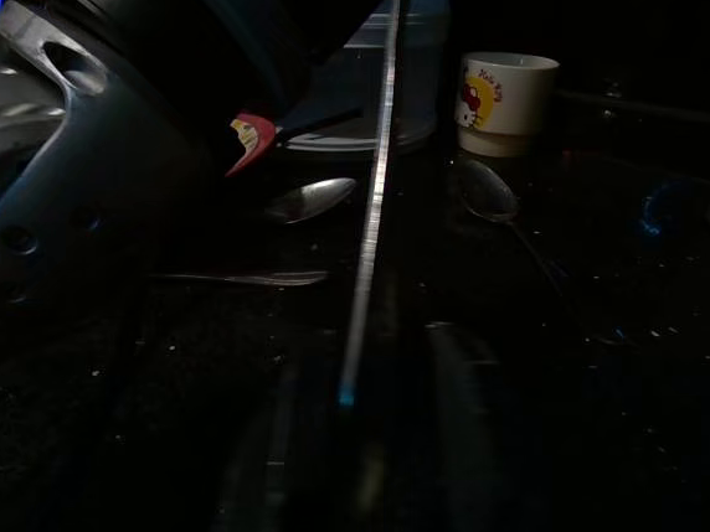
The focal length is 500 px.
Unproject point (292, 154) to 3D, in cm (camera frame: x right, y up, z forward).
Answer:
(-5.6, 10.2, 44.8)

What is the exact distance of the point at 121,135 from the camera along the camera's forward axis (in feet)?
0.351

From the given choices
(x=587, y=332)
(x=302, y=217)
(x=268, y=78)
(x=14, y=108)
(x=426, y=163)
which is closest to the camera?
(x=14, y=108)

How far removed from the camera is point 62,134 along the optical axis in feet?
0.325

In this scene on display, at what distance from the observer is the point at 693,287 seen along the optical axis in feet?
0.984

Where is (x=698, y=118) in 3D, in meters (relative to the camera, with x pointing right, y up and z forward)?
(0.304, 0.131, 0.443)

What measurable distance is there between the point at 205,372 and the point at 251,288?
0.068 metres

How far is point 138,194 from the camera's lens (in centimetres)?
11.4

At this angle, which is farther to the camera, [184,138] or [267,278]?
[267,278]

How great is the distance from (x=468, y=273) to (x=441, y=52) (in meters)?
0.279

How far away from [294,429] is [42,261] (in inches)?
2.95

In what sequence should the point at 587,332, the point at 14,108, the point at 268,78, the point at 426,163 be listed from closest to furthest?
the point at 14,108, the point at 268,78, the point at 587,332, the point at 426,163

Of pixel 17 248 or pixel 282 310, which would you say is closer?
pixel 17 248

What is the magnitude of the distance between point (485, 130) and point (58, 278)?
42.2 centimetres

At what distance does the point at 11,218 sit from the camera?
102mm

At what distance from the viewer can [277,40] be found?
0.407 ft

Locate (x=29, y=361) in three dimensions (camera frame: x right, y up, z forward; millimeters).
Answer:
(-139, -41, 208)

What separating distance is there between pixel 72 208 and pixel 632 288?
11.52 inches

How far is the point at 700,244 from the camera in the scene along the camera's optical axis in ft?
1.146

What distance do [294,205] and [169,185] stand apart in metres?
0.227

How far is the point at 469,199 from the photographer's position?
1.261 feet

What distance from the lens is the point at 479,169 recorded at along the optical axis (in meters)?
0.403

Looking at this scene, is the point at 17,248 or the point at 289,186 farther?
the point at 289,186
